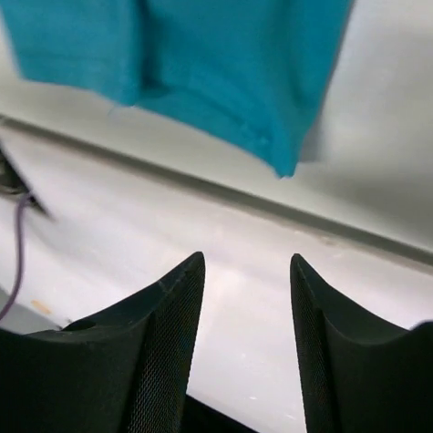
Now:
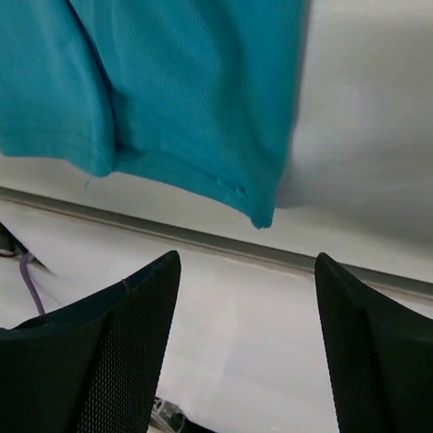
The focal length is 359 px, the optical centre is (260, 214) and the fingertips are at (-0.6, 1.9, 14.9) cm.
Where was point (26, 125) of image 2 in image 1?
[51, 48]
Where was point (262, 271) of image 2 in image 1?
[270, 226]
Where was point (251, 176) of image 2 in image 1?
[280, 122]
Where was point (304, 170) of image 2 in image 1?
[331, 126]
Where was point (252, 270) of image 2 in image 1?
[259, 225]
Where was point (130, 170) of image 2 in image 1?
[153, 106]
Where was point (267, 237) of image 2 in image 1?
[282, 192]
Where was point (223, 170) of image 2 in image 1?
[252, 114]
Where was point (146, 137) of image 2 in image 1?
[176, 71]
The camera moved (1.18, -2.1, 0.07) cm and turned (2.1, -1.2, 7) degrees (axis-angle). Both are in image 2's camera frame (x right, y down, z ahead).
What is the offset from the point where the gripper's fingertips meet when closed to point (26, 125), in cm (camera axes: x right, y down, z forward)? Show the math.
Match in image 1: (51, 48)
Lens distortion: small
Without the rotation = (51, 48) rotated by (-2.1, 1.2, -7) degrees = (47, 91)
Parallax in y = 91 - 125 = -34 px
Pixels from centre = 91 - 214 = -123 px
Depth = (focal length · move down - pixels from centre · move ahead) / parallax = (359 · (-2.1) - (-123) · 0.07) / (-34) = (-753.9 - (-8.61)) / (-34) = -745.29 / (-34) = 21.9 cm
Right of the camera ≈ -14.5 cm
Down from the camera ≈ -5.5 cm
Offset = (right, down, depth) - fingertips = (-14.5, -5.5, 21.9) - (-0.6, 1.9, 14.9) = (-13.9, -7.4, 7.0) cm
Would the fingertips close on that exact spot? no
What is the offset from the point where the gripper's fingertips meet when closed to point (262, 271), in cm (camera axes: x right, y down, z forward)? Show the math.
Match in image 1: (270, 226)
Lens distortion: small
Without the rotation = (270, 226) rotated by (-2.1, 1.2, -7) degrees = (280, 237)
Parallax in y = 237 - 271 = -34 px
Pixels from centre = 237 - 214 = 23 px
Depth = (focal length · move down - pixels from centre · move ahead) / parallax = (359 · (-2.1) - 23 · 0.07) / (-34) = (-753.9 - 1.61) / (-34) = -755.51 / (-34) = 22.2 cm
Right of the camera = (x - centre x) · depth / focal length = (262 - 260) · 22.2 / 359 = 0.1 cm
Down from the camera = (y - centre y) · depth / focal length = (271 - 214) · 22.2 / 359 = 3.5 cm
Offset = (right, down, depth) - fingertips = (0.1, 3.5, 22.2) - (-0.6, 1.9, 14.9) = (0.7, 1.6, 7.3) cm
Would the fingertips close on that exact spot? no
